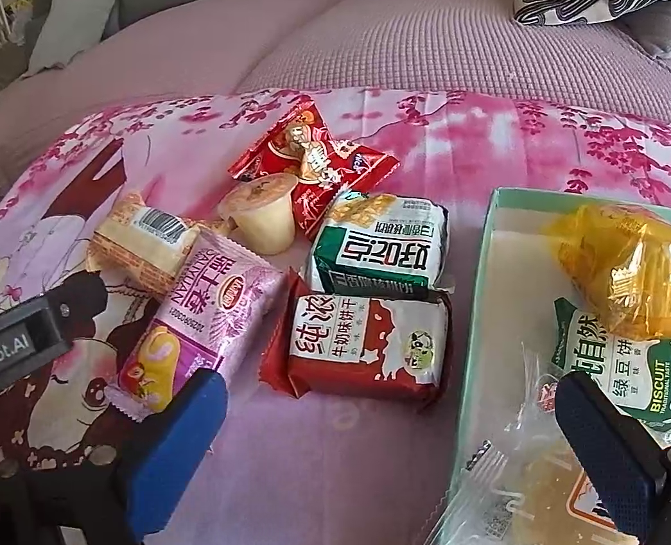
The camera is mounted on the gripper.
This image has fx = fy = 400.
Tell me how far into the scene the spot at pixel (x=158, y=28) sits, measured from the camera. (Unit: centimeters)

About 70.4 centimeters

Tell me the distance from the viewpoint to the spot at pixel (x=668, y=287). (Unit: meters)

About 0.100 meters

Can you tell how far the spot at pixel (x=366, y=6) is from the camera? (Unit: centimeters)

About 50.7 centimeters

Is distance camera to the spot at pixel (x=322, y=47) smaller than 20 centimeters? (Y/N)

N

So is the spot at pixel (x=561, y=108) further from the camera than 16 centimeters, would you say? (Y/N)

Y

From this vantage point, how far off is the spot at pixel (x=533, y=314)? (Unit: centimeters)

About 17.3 centimeters

